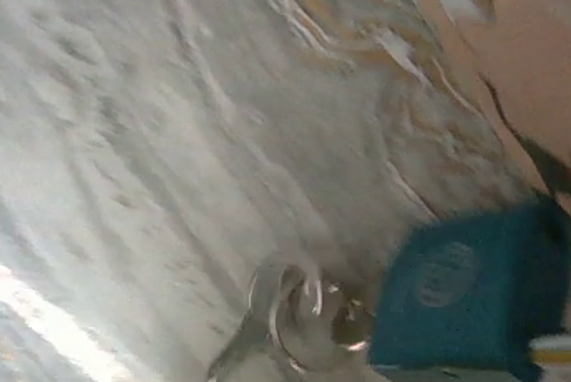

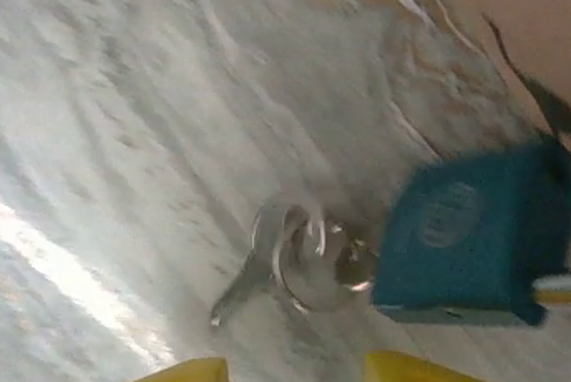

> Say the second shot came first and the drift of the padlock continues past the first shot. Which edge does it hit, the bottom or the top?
The bottom.
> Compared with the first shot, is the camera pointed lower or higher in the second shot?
Lower.
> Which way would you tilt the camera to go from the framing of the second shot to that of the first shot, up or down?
Up.
